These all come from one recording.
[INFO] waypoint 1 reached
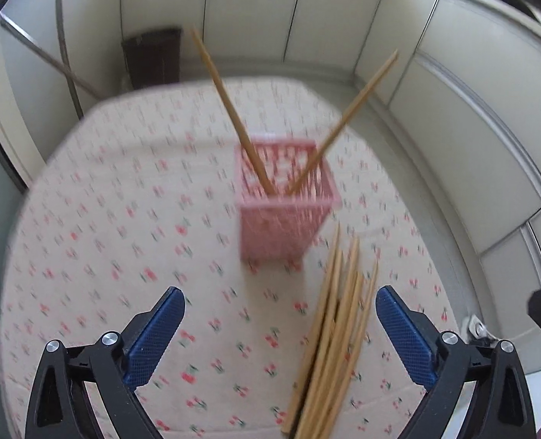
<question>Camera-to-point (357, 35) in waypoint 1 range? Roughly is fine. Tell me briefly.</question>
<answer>Close to 879mm.</answer>
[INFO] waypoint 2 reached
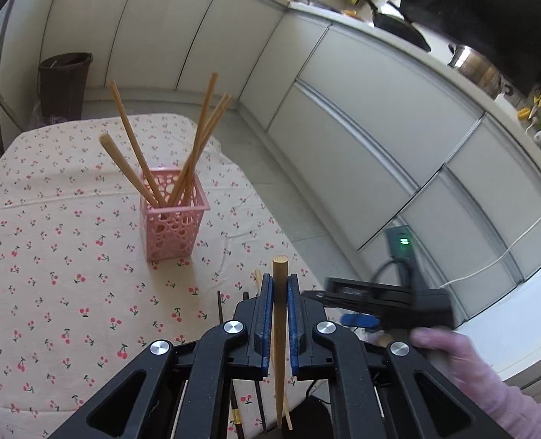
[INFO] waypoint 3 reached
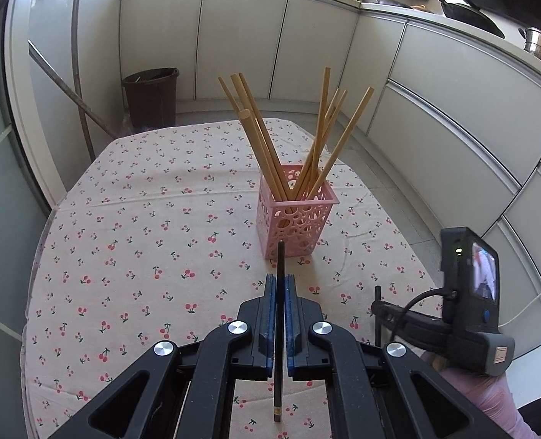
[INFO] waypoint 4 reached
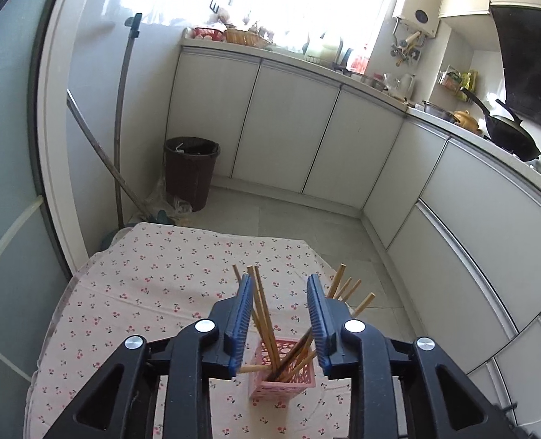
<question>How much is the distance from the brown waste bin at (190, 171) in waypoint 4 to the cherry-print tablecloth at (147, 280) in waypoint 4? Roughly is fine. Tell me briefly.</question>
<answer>Somewhere around 608mm.</answer>
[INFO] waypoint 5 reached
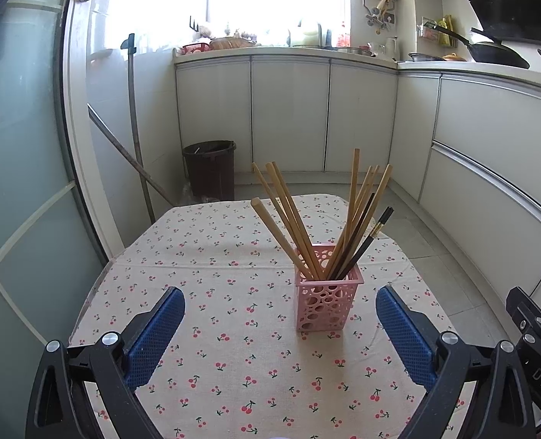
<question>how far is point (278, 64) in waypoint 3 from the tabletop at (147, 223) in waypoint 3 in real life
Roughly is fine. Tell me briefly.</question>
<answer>About 1112mm.</answer>
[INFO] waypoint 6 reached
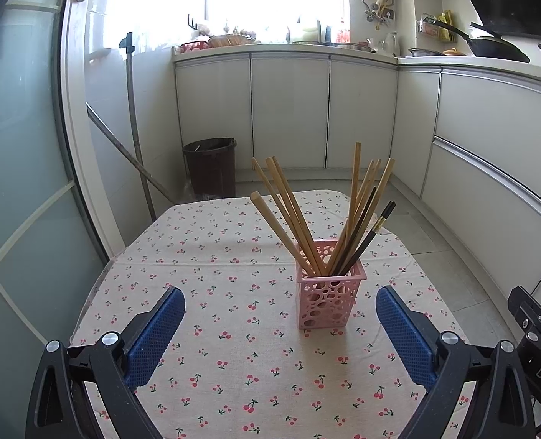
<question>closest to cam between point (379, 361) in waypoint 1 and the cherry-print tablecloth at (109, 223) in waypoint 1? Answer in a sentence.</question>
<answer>The nearer one is point (379, 361) in waypoint 1.</answer>
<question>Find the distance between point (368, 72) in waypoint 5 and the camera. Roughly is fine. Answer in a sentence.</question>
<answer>It's roughly 1007mm from the lens.</answer>
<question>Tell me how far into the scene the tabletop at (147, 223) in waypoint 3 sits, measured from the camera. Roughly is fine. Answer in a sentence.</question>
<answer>It's 319mm away.</answer>
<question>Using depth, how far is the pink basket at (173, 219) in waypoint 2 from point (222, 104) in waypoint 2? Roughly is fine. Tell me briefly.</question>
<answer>Roughly 162mm in a straight line.</answer>
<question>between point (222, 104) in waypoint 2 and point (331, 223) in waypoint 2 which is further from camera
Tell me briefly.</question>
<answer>Looks like point (331, 223) in waypoint 2.</answer>
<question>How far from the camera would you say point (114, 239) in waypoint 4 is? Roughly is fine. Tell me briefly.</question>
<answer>Approximately 587mm.</answer>
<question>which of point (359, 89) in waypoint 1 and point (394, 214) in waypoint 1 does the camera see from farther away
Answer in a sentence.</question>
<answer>That's point (359, 89) in waypoint 1.</answer>
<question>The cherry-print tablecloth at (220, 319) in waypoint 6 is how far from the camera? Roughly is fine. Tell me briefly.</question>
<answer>314mm from the camera.</answer>
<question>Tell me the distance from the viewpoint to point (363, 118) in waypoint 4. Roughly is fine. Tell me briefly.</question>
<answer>1074mm from the camera.</answer>
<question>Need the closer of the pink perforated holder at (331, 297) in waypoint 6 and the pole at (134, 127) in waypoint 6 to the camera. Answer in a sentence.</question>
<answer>The pink perforated holder is the nearer one.</answer>
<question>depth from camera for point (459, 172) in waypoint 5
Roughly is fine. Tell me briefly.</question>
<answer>Estimated at 681mm.</answer>
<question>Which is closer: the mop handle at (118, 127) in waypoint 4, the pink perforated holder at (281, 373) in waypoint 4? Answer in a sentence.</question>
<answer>The pink perforated holder is in front.</answer>
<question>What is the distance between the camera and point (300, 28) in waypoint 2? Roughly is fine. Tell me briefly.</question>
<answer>864mm or so.</answer>
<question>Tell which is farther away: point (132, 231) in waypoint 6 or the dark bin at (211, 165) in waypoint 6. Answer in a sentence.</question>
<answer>It's the dark bin at (211, 165) in waypoint 6.</answer>
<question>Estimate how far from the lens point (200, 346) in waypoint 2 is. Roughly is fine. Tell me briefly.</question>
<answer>Around 65mm.</answer>
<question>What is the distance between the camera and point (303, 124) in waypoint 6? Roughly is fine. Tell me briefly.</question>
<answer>1178mm or so.</answer>
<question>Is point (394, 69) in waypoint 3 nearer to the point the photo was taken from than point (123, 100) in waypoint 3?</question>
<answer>Yes.</answer>
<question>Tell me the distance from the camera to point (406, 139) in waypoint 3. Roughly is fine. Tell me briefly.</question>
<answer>Maybe 808mm.</answer>
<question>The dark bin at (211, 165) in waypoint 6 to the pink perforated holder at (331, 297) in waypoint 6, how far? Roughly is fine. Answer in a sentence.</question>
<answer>I get 875mm.</answer>
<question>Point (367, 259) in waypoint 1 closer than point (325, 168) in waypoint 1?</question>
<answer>No.</answer>
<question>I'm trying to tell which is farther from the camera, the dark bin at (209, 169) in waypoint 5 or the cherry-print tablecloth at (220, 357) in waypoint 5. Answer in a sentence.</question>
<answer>The dark bin is farther.</answer>
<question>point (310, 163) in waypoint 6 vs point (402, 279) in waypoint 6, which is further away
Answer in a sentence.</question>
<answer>Point (310, 163) in waypoint 6 sits farther back.</answer>
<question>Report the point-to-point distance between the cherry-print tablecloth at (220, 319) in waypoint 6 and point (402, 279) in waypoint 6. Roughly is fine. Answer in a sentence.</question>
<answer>I get 307mm.</answer>
